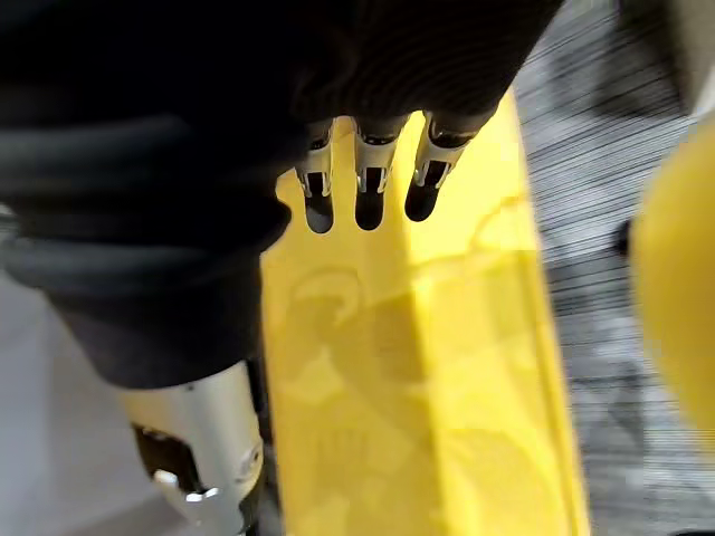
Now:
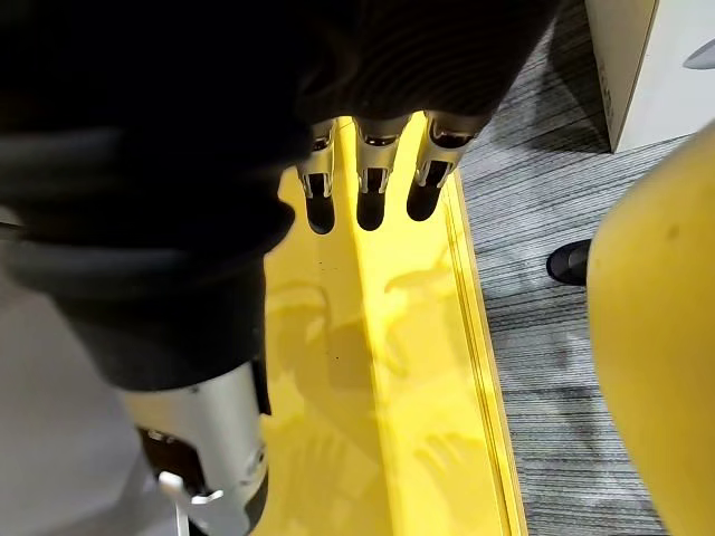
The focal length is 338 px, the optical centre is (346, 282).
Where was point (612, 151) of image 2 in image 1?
[689, 114]
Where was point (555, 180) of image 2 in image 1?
[624, 150]
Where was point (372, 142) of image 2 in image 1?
on the gripper
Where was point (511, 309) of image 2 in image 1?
[567, 292]
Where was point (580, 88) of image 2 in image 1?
[653, 46]
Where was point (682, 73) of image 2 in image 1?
out of view
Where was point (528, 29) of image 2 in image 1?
on the gripper
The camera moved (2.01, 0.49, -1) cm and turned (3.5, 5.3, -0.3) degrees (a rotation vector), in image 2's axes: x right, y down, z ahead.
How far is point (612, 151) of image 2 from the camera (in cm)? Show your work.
In image 1: (689, 114)
Lens distortion: too large to triangulate
Depth by eye ≈ 49.0 cm
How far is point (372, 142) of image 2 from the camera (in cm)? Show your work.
In image 1: it moves with the camera, so can't triangulate
Depth by eye ≈ 11.7 cm
